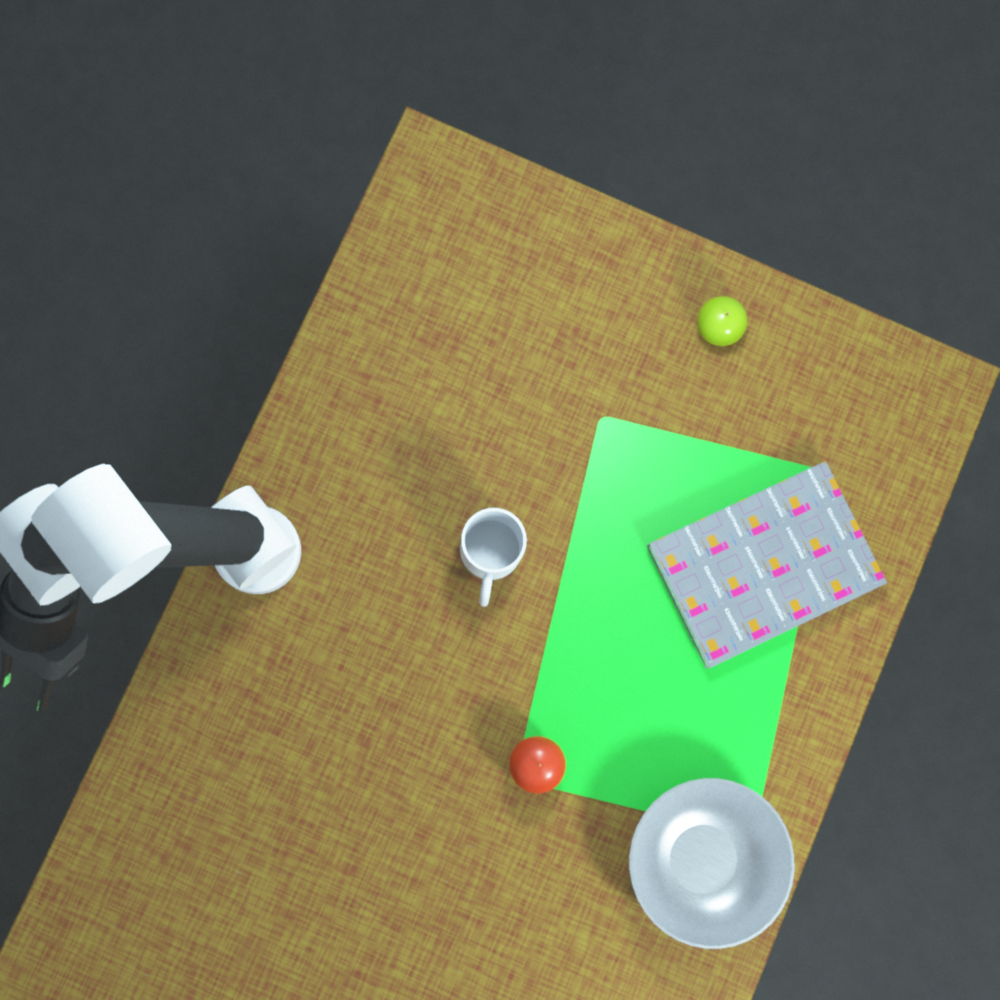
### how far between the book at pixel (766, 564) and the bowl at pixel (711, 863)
roughly 0.36 metres

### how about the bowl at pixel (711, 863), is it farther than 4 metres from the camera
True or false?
false

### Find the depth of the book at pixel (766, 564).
roughly 1.83 metres

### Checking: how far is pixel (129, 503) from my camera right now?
roughly 1.24 metres

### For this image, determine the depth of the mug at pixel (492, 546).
roughly 1.83 metres

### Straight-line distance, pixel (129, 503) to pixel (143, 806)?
roughly 0.65 metres

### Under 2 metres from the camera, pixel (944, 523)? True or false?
false

